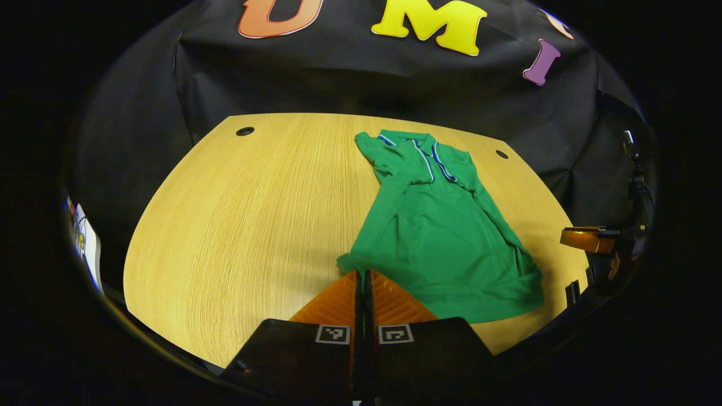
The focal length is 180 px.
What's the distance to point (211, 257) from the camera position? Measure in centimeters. approx. 14.4 cm
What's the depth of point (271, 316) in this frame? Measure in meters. approx. 0.121 m
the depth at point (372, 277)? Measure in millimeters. approx. 126 mm
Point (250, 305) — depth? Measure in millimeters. approx. 123 mm
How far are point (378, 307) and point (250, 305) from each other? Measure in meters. approx. 0.130 m
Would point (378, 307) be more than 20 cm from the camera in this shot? no
